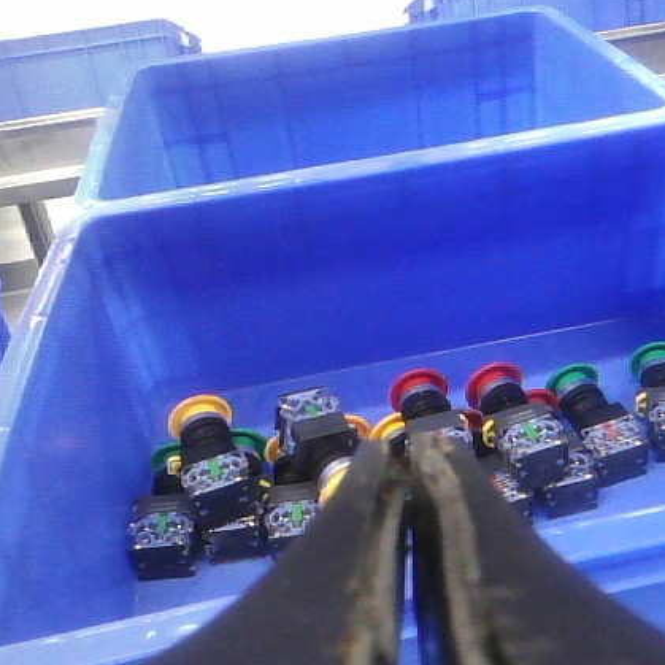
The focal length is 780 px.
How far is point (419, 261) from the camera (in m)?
0.55
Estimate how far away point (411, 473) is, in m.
0.11
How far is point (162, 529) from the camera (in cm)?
44.2
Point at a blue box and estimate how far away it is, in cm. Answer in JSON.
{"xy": [211, 118], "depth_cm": 79.0}
